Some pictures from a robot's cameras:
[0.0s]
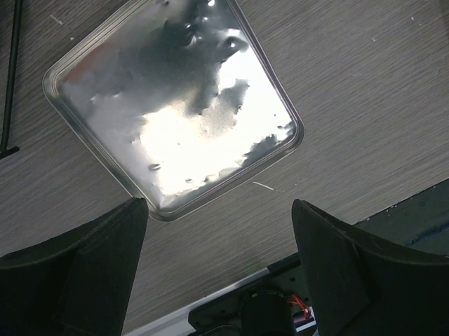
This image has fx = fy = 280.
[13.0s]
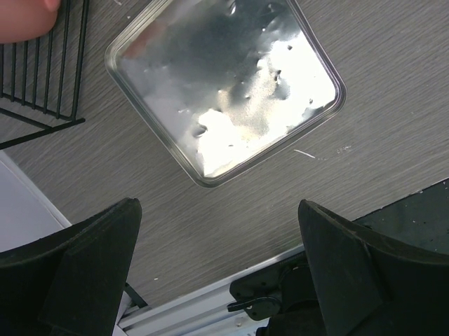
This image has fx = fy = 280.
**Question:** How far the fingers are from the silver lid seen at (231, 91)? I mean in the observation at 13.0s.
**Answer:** 0.165 m.

